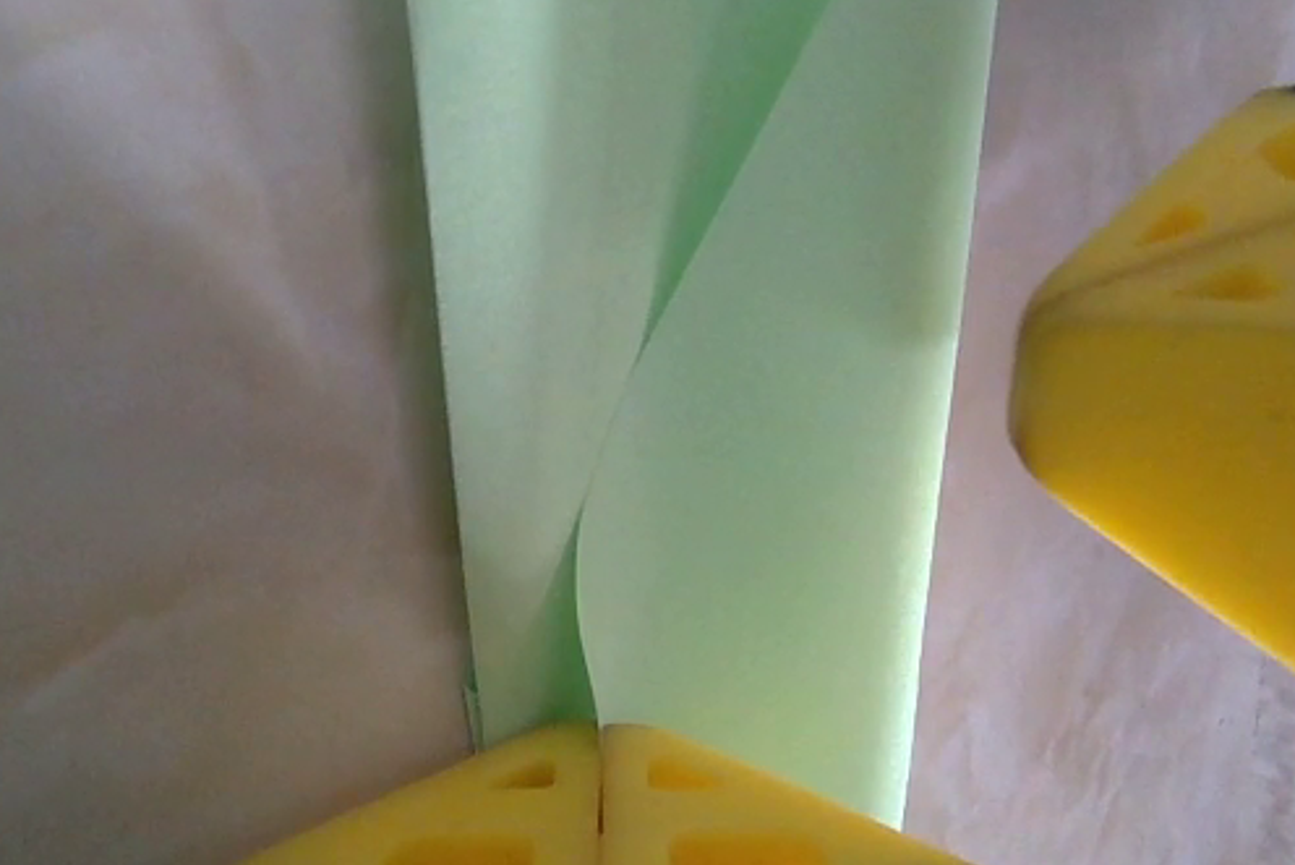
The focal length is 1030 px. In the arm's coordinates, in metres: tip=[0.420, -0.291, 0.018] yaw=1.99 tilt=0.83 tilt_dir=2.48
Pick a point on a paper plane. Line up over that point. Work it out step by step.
Paper plane: pixel (779, 500)
Spot straight below the gripper: (575, 767)
Offset right in the picture ≈ 0.020 m
Offset up in the picture ≈ 0.024 m
Picture right, in the arm's axes = (cos(yaw), sin(yaw)) = (cos(1.99), sin(1.99)) = (-0.407, 0.913)
Picture up, in the arm's axes = (-sin(yaw), cos(yaw)) = (-0.913, -0.407)
Move = offset right × picture right + offset up × picture up = 0.020 × (-0.407, 0.913) + 0.024 × (-0.913, -0.407) = (-0.030, 0.008) m
Goal = tip + move = (0.420, -0.291) + (-0.030, 0.008) = (0.390, -0.283) m
Distance to move = √((-0.030)² + 0.008²) = 0.031 m
Lined up before the move (within 0.02 m)? 0.031 ≥ 0.02, so no
